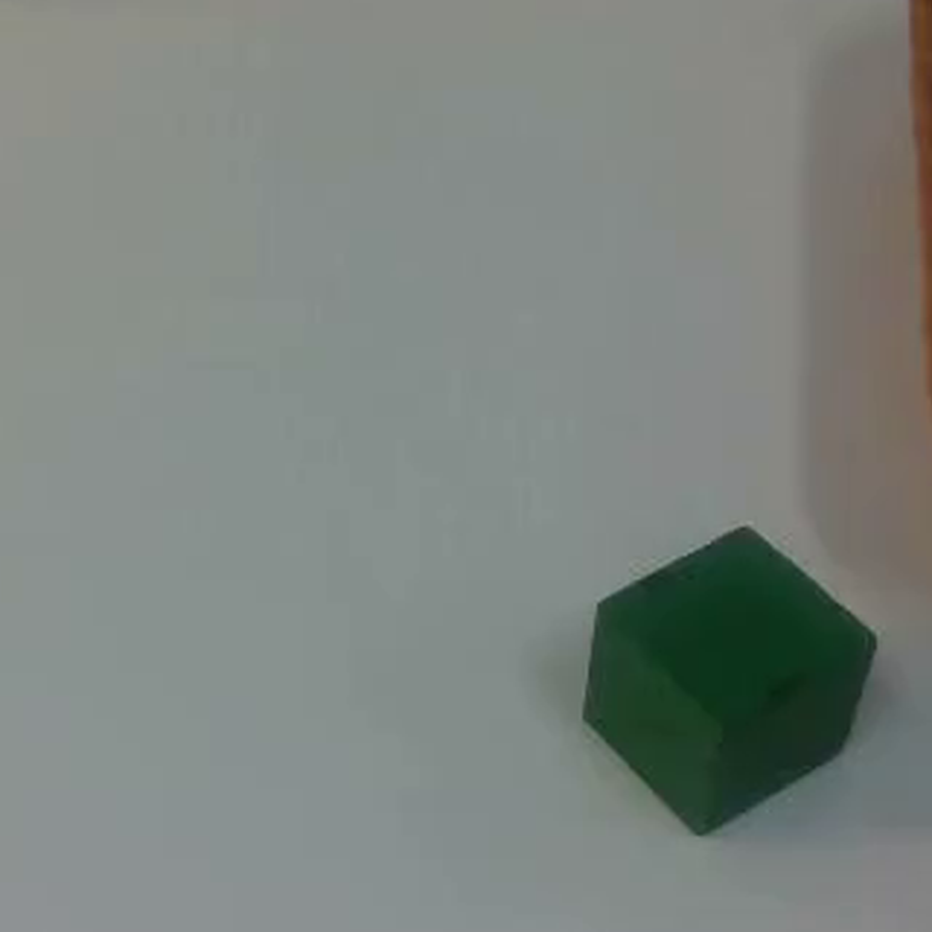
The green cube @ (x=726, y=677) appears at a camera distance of 43.5 cm.
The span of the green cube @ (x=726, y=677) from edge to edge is 6.6 cm.
